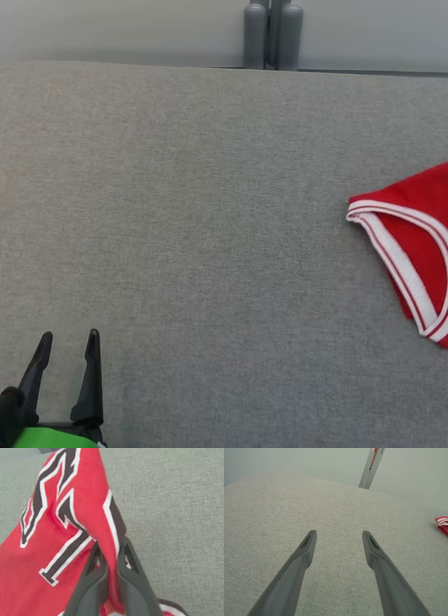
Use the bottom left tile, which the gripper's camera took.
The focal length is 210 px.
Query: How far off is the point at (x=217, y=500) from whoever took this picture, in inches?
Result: 8.4 in.
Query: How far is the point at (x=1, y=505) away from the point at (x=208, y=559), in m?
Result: 0.260 m.
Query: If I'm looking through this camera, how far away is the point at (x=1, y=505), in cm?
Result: 28.1 cm.
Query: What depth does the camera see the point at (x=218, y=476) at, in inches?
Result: 8.9 in.
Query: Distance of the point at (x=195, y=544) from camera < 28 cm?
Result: Yes.
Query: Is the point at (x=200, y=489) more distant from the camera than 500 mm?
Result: No.
